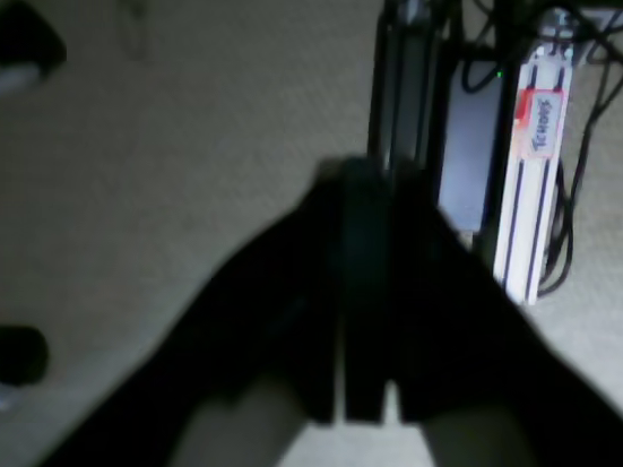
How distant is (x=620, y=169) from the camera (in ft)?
2.464

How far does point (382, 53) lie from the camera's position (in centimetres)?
70.0

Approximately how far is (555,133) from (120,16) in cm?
50.7

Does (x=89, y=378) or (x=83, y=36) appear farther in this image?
(x=89, y=378)

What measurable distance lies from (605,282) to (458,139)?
0.308 m

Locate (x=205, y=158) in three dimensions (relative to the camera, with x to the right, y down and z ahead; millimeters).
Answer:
(-126, -90, 766)

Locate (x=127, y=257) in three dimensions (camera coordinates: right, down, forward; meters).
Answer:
(-0.234, 0.032, 0.815)

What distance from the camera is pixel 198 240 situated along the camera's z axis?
2.630ft

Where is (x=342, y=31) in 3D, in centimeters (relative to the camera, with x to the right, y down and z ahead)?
(3.7, -22.8, 70.5)

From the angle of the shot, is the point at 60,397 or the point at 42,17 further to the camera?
the point at 60,397

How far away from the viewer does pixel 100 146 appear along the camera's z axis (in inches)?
30.31

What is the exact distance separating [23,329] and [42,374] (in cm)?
7.3

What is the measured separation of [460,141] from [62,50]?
1.499 ft

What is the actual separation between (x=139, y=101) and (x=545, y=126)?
47.1 centimetres

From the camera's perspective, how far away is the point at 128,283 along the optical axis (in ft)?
2.714

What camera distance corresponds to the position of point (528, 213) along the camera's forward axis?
0.718 meters

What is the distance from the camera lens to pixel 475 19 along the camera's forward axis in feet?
2.230

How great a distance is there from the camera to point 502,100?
0.677 metres

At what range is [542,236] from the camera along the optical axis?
72.7 cm

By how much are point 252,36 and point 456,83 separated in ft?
0.773

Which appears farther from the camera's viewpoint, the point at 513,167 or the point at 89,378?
the point at 89,378
